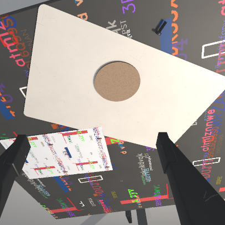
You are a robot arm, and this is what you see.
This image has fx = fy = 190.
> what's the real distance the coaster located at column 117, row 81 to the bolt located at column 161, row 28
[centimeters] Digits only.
13
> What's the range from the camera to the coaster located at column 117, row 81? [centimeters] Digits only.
41
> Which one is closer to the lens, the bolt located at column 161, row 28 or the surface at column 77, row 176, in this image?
bolt located at column 161, row 28
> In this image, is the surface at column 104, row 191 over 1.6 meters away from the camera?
No
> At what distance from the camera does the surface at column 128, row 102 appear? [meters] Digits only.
0.46
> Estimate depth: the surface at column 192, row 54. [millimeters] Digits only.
390
